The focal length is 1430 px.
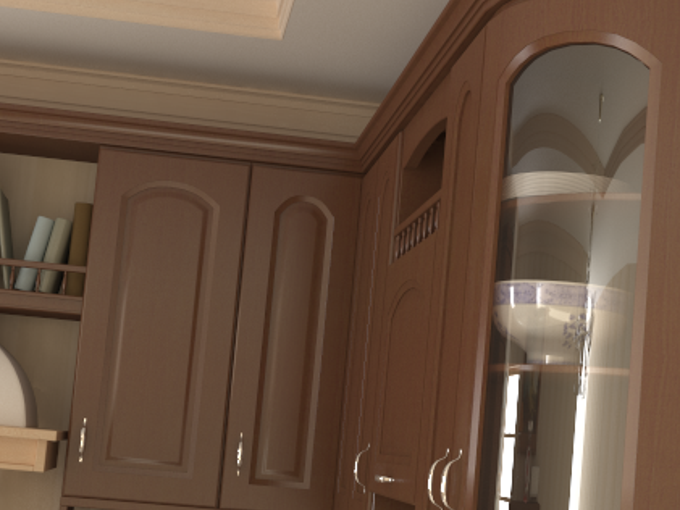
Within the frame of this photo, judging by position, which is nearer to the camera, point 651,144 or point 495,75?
point 651,144

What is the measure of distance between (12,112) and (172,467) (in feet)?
3.33

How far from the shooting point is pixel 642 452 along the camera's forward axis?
2.03 m

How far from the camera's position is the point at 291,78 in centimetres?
397

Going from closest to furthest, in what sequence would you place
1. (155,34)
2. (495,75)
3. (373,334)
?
1. (495,75)
2. (373,334)
3. (155,34)

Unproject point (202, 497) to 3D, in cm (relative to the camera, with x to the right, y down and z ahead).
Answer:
(-36, 63, 371)

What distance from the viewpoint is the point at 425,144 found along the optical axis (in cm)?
307

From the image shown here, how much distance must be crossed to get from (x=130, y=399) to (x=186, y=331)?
23cm

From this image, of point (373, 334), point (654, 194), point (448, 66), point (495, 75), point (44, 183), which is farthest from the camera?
point (44, 183)

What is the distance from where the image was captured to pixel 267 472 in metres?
3.75

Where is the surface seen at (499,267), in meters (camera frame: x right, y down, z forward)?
(0.25, 0.02, 2.23)

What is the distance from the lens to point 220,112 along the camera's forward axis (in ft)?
13.6

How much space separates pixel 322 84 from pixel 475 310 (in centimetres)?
186

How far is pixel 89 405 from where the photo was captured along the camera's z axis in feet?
12.2

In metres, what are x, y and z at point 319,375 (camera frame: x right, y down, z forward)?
(-0.06, 0.32, 3.79)

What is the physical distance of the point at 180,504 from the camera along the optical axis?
371cm

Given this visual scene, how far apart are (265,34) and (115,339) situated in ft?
2.90

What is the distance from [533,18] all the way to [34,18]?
1.76 m

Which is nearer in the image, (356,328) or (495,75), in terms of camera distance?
(495,75)

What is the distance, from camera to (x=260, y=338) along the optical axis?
3.78 m

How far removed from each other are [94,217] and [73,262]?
14 cm

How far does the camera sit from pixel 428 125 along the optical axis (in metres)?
2.95

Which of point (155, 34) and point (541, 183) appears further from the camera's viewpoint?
point (155, 34)
